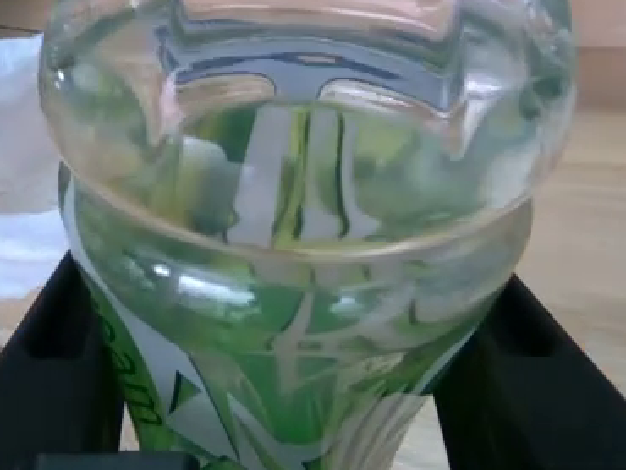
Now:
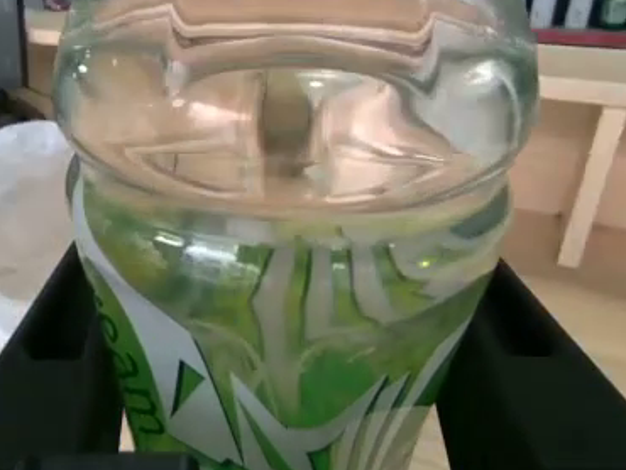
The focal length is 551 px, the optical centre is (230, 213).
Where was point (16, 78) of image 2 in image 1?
out of view
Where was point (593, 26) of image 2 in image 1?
out of view
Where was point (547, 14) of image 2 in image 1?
out of view
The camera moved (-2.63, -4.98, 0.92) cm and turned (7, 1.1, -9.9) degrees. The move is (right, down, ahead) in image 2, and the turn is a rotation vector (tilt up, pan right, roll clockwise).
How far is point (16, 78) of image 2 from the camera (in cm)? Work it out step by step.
Same point in image 1: out of view, so can't triangulate
Depth by eye ≈ 76.0 cm
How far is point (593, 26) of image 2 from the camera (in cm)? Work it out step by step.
Same point in image 1: out of view, so can't triangulate
Depth by eye ≈ 164.9 cm
